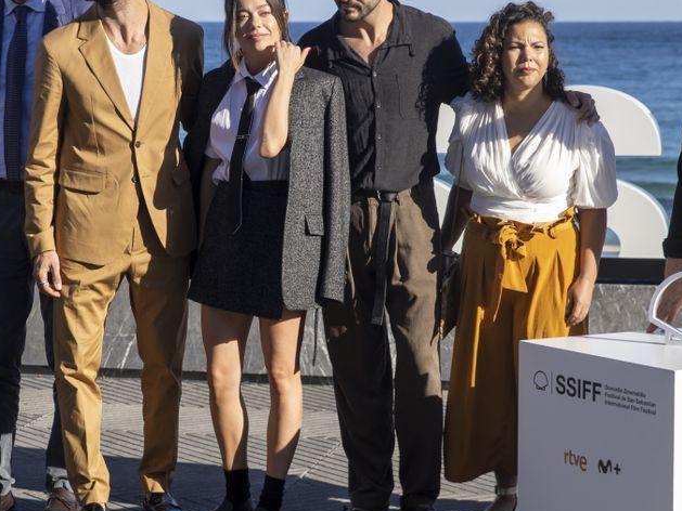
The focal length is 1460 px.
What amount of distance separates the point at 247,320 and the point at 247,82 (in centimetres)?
78

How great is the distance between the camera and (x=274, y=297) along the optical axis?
15.1 feet

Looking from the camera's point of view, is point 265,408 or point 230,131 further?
point 265,408

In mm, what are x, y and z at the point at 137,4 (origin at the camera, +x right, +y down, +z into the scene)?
(-662, -818, 4708)

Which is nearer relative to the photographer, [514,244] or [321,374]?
[514,244]

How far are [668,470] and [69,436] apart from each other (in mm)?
1912

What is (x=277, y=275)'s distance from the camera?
180 inches

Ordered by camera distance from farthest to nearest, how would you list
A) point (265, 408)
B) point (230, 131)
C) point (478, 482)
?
1. point (265, 408)
2. point (478, 482)
3. point (230, 131)

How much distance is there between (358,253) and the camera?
4825mm

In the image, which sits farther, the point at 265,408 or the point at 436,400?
the point at 265,408

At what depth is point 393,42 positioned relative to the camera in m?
4.78

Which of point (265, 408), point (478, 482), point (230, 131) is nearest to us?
point (230, 131)

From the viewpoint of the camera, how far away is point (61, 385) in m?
4.75

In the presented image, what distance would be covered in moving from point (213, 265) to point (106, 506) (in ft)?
2.96

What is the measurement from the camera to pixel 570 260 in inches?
191

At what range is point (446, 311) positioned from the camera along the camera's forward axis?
5.01 metres

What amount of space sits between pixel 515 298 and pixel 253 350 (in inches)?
107

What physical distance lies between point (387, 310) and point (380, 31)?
0.92 metres

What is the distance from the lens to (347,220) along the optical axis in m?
4.70

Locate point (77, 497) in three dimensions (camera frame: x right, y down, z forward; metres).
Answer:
(-0.87, 0.80, 4.81)

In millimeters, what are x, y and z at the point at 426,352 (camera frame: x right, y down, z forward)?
(286, 325, 4940)

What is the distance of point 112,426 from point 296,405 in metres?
1.97

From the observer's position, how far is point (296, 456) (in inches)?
237
